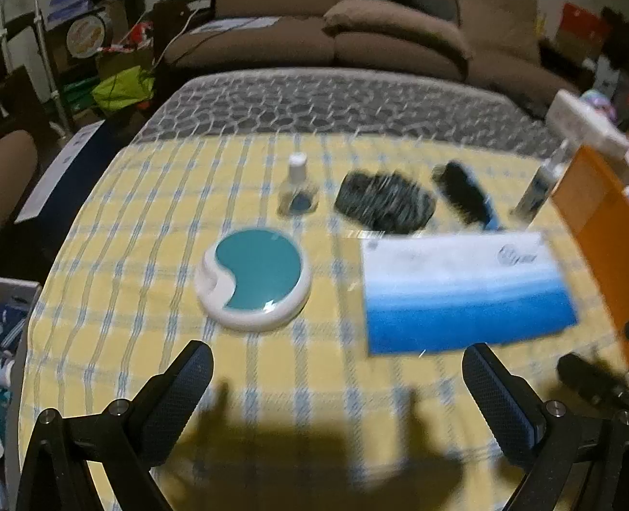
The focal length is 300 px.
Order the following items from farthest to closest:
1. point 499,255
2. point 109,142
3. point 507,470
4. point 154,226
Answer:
point 109,142, point 154,226, point 499,255, point 507,470

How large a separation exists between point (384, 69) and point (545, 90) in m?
0.79

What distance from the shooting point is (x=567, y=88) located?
87.4 centimetres

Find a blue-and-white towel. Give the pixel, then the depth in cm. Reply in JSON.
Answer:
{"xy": [464, 291], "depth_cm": 19.3}

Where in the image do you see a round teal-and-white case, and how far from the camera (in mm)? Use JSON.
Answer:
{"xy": [255, 280], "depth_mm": 182}

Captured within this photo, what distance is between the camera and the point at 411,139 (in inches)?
13.27

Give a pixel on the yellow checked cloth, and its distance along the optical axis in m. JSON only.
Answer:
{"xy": [319, 382], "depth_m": 0.163}

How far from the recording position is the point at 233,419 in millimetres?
147

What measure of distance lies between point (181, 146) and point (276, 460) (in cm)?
33.2

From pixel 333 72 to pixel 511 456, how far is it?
594 mm

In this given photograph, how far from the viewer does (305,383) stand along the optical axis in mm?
162

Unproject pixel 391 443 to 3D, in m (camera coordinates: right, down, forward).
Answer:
(0.042, 0.106, 0.140)

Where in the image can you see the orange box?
(601, 247)

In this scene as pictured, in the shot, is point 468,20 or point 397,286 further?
point 468,20

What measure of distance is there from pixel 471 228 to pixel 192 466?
0.28m

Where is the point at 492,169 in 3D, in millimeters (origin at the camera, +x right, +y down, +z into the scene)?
(219, -109, 313)

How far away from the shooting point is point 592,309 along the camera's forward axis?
0.627 ft

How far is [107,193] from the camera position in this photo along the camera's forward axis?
262 mm

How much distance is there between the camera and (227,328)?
17.8 centimetres

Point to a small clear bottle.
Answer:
(297, 186)

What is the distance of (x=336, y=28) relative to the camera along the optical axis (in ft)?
2.62

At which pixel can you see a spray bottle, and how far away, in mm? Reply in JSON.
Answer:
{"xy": [542, 185], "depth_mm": 212}

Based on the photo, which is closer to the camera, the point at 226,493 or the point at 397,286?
the point at 226,493
